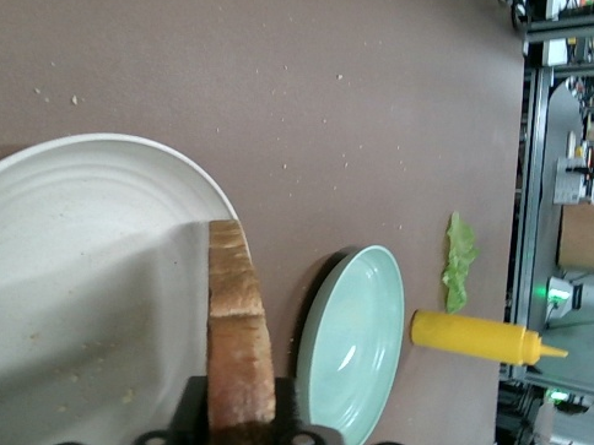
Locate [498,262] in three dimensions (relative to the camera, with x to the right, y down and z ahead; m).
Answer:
(0.525, 0.106, 1.264)

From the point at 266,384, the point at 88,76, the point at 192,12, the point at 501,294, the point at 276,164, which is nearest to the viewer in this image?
the point at 266,384

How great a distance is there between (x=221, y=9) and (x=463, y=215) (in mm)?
684

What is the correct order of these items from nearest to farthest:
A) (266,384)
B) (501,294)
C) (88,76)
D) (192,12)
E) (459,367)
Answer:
(266,384) < (88,76) < (192,12) < (459,367) < (501,294)

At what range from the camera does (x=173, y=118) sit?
0.270 meters

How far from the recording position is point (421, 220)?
0.672m

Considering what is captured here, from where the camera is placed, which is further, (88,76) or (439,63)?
(439,63)

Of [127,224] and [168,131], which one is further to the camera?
[168,131]

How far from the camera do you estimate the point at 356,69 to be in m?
0.462

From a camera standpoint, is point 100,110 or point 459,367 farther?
point 459,367

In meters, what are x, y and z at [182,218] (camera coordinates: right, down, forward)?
(-0.066, -0.002, 0.269)

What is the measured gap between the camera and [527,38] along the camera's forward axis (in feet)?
4.139

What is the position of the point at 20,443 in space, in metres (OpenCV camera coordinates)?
(-0.120, 0.096, 0.199)

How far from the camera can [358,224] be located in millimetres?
498

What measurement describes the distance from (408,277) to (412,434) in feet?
0.868

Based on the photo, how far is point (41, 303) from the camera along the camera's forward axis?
0.201m

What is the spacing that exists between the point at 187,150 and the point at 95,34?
0.266 ft

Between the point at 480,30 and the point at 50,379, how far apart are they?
896mm

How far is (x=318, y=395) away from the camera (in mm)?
437

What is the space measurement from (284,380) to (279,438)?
3.7cm

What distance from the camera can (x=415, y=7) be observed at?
22.92 inches

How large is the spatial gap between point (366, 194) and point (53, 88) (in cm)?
35.1

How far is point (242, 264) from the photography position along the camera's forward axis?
6.79 inches
